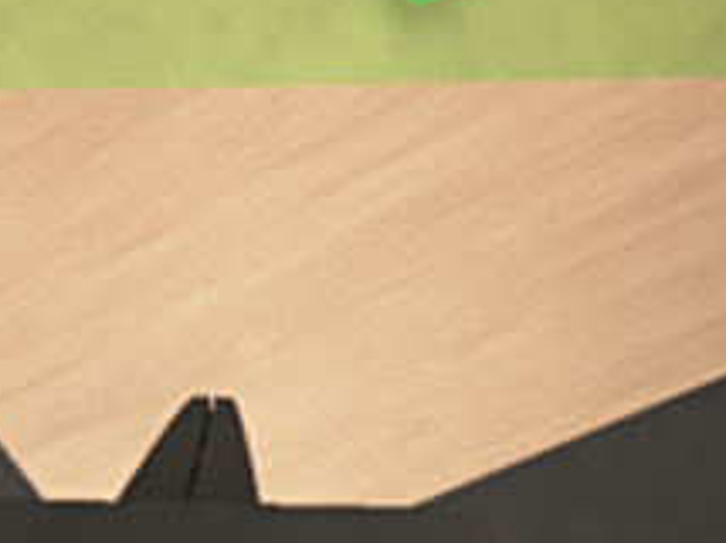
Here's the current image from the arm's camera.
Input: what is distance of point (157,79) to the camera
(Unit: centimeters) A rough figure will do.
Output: 36 cm
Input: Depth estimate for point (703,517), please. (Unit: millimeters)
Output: 1658 mm
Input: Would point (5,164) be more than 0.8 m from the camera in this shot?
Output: nope
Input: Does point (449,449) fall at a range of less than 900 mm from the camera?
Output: yep
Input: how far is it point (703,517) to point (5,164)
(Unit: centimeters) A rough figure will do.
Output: 175 cm
